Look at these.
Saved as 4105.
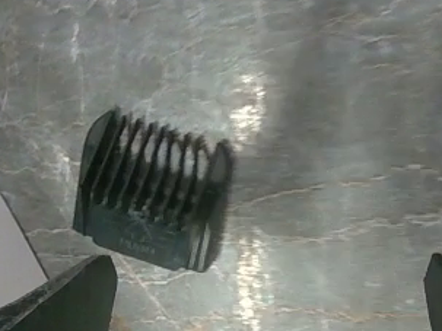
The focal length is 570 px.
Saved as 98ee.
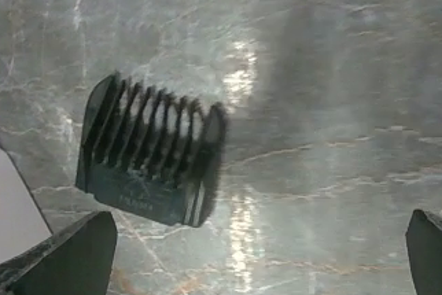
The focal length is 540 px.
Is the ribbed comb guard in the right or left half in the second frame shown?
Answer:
Left.
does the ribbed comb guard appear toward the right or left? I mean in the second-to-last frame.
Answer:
Left.
